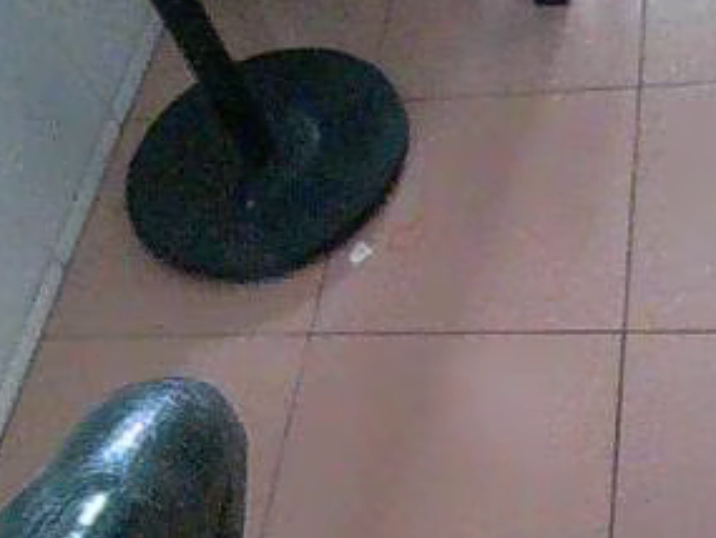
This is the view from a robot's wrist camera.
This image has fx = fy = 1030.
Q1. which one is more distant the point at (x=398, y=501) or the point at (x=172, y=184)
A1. The point at (x=172, y=184) is deeper.

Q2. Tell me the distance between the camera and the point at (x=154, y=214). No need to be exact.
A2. 1.04 m from the camera.

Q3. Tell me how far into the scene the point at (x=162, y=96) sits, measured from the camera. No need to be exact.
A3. The camera is 1.17 m from the point at (x=162, y=96).

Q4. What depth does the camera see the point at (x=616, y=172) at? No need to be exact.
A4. About 0.92 m from the camera.

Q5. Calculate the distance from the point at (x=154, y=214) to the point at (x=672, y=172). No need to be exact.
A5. My estimate is 0.49 m.

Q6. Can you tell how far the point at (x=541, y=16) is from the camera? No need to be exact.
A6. I'd say 1.07 m.

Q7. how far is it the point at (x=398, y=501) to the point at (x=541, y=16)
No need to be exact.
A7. About 0.54 m.

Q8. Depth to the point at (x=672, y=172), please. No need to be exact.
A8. Somewhere near 0.90 m.

